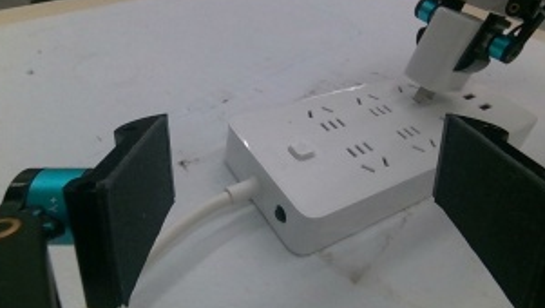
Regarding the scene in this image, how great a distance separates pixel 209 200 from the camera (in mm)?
203

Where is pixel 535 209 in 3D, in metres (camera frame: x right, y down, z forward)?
(0.049, 0.010, 0.074)

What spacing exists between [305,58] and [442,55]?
145 millimetres

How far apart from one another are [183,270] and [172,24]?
282 millimetres

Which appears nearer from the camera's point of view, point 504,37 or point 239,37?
point 504,37

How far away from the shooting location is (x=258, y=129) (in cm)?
22.8

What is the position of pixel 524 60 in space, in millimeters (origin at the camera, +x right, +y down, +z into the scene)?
(287, -107, 443)

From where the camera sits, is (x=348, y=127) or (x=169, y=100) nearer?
(x=348, y=127)

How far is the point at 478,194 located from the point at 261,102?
225 millimetres

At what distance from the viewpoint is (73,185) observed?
7.1cm

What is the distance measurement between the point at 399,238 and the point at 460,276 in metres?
0.035

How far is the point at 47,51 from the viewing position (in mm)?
319

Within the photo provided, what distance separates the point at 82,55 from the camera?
0.322 meters

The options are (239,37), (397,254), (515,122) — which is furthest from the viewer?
(239,37)

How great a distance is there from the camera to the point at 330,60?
373 mm

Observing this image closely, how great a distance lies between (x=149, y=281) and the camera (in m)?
0.181

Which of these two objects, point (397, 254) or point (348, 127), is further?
point (348, 127)

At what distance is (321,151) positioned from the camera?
0.726 feet

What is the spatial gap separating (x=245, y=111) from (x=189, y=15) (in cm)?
18.1

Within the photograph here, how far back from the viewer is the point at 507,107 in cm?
28.9

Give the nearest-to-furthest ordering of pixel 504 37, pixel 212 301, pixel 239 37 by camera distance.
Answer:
pixel 212 301 → pixel 504 37 → pixel 239 37

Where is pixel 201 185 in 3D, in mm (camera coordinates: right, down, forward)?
(-41, 18, 230)

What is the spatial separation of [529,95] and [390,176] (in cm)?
25.6
